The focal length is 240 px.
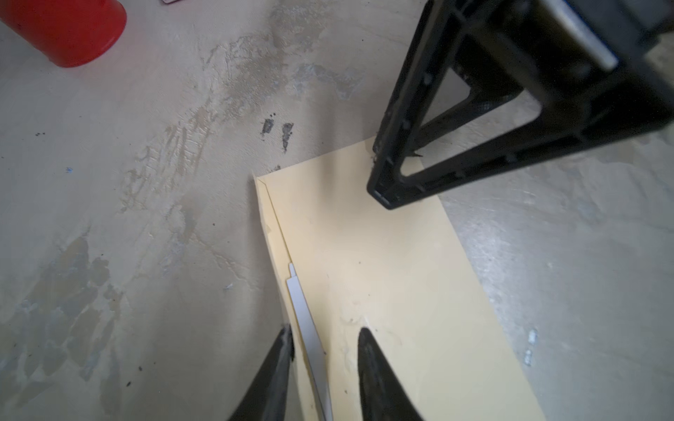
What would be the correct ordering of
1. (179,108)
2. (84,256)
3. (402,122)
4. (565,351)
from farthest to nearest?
(179,108), (84,256), (565,351), (402,122)

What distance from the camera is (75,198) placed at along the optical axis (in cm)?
18.4

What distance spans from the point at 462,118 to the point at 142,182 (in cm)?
22.7

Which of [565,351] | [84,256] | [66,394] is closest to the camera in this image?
[565,351]

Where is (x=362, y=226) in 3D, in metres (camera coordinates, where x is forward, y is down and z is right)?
(0.144, 0.013, 0.022)

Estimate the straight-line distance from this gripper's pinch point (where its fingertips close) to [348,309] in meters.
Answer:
0.04

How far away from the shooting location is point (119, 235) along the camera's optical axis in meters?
0.17

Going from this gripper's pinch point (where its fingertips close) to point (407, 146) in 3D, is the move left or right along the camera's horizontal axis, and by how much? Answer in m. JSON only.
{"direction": "right", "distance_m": 0.032}

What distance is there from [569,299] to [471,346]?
55mm

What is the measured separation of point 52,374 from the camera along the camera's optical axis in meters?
0.14

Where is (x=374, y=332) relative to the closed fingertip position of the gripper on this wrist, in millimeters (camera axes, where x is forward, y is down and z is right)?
(30, 14, 26)

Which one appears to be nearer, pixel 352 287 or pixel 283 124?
pixel 352 287

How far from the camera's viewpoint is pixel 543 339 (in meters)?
0.12

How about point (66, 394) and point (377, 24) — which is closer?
point (66, 394)

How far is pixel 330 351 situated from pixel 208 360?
0.233 feet

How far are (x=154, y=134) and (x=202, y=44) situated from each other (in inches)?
3.60

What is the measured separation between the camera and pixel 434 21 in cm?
6.7

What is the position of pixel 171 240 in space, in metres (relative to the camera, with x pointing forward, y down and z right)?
(0.161, 0.023, -0.105)

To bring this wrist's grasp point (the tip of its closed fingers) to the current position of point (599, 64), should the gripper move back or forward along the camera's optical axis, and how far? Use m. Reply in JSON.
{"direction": "back", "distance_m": 0.038}

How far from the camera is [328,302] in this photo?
133 millimetres

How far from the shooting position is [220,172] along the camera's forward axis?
17.2 centimetres

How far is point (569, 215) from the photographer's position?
13.2 cm

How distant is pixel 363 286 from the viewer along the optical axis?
13.3 centimetres

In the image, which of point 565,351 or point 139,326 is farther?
point 139,326

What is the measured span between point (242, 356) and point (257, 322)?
1.8 cm

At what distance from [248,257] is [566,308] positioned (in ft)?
0.57

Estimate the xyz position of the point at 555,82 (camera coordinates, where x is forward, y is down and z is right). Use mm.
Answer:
(64, -31, 63)
